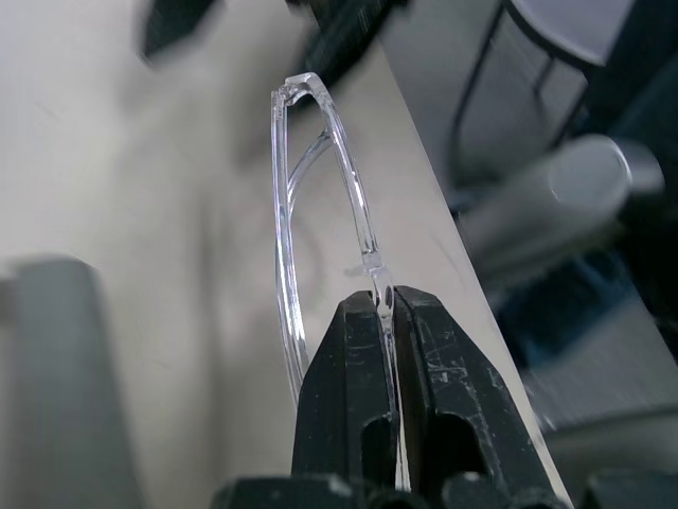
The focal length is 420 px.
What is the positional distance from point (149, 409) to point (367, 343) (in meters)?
0.093

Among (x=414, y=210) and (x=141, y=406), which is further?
(x=414, y=210)

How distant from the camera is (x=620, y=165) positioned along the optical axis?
0.322m

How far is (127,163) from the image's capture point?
0.171 meters

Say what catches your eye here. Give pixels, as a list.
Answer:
- glasses (282,202)

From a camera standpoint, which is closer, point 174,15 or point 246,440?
point 246,440

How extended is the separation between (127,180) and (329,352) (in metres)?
0.135

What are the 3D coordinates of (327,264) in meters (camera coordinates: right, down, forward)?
(-0.004, 0.003, 0.159)

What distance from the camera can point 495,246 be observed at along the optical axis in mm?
442

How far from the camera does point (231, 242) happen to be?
0.530 ft

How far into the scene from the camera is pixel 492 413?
6.1 cm

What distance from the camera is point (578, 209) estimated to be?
0.350 meters

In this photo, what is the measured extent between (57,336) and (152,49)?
4.66 inches

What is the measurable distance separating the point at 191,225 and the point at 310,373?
0.111 metres

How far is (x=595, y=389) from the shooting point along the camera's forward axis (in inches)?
33.91

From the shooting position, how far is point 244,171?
0.577 feet

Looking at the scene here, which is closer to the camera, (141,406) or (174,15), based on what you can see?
(141,406)

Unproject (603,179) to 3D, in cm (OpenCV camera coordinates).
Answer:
(21.2, -6.1, 33.2)
